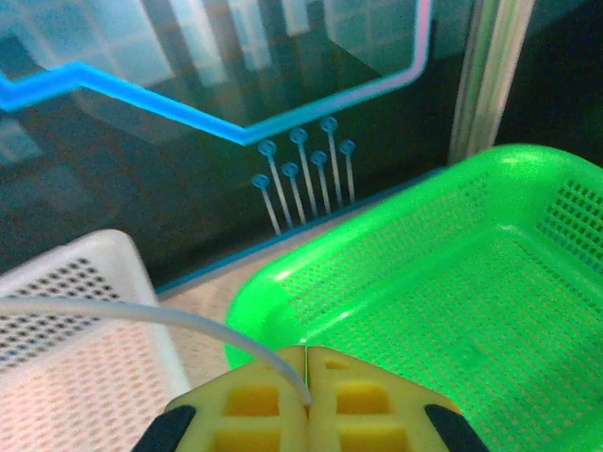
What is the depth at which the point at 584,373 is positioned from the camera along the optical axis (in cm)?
31.5

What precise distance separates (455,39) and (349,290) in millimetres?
291

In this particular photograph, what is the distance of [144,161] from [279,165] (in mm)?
142

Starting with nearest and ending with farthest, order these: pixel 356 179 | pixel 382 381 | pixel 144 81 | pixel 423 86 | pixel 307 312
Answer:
pixel 382 381, pixel 144 81, pixel 307 312, pixel 423 86, pixel 356 179

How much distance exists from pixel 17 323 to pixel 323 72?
411 mm

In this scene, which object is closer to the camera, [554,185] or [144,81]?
[144,81]

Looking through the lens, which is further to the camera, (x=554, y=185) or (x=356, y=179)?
(x=356, y=179)

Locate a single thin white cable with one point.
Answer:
(141,315)

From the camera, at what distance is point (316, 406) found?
0.212 feet

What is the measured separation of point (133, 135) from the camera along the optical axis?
13.13 inches

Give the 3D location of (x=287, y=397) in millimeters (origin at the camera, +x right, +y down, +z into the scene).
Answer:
(-3, 31, 67)

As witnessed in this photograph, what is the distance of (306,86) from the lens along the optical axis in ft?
1.201

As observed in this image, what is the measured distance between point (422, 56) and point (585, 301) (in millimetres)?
296

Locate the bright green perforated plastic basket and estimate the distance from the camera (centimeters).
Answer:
(471,311), 36.6 centimeters

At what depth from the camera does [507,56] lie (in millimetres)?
384

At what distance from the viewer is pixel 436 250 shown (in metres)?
0.396

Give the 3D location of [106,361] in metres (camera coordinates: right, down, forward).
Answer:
(-0.212, 0.142, 0.396)

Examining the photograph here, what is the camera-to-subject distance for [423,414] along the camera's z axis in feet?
0.200

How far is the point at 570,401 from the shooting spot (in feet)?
0.993
